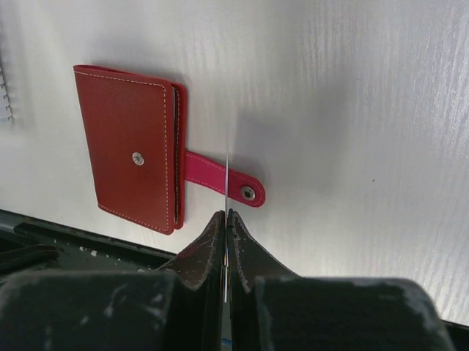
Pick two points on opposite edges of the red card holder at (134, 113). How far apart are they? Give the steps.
Actual size ~ 10.4 cm
Edge pixels: (141, 75), (169, 233)
Size in pixels = sqrt((169 - 141)**2 + (233 - 75)**2) = 160 px
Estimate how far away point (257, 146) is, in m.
0.160
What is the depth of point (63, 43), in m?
0.189
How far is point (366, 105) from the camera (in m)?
0.128
